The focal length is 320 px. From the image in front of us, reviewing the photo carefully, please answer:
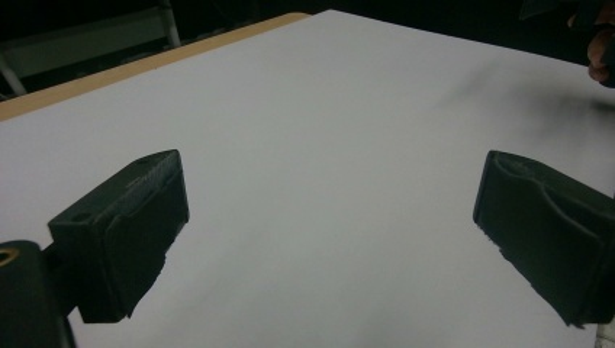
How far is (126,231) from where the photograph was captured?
0.219ft

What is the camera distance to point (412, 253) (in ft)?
0.718

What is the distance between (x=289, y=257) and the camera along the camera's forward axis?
8.45 inches

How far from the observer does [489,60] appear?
0.470m

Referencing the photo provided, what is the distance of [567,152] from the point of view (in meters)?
0.303

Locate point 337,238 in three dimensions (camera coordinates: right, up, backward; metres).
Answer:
(0.021, -0.046, -0.227)

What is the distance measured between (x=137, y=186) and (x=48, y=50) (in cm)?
182.1

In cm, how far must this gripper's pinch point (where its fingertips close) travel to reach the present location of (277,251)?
12.2

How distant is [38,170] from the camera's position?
0.905 feet

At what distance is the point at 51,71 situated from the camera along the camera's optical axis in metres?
1.443

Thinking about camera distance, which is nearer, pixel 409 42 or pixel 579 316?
pixel 579 316

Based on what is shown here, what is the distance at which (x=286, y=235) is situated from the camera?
228 mm

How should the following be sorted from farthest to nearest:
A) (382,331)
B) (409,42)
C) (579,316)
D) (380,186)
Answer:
(409,42)
(380,186)
(382,331)
(579,316)

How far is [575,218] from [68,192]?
1.038 ft

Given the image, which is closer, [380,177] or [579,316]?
[579,316]

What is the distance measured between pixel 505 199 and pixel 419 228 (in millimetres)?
163

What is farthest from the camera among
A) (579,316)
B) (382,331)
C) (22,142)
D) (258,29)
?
(258,29)

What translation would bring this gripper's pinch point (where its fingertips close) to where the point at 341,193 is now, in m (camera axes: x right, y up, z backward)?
(0.018, -0.014, -0.149)

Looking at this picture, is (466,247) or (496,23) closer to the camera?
(466,247)

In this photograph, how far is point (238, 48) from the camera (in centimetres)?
49.5

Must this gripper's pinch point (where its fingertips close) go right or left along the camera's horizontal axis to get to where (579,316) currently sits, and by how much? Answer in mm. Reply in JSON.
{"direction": "right", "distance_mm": 44}

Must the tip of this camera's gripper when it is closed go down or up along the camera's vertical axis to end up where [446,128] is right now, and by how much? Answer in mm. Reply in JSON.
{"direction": "up", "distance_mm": 51}

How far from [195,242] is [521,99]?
401 mm

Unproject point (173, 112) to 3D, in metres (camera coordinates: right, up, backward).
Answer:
(-0.150, 0.069, -0.351)

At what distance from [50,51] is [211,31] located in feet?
4.030

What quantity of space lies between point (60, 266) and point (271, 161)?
23.2 cm

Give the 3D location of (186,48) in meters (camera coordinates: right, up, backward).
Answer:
(-0.209, 0.217, -0.541)
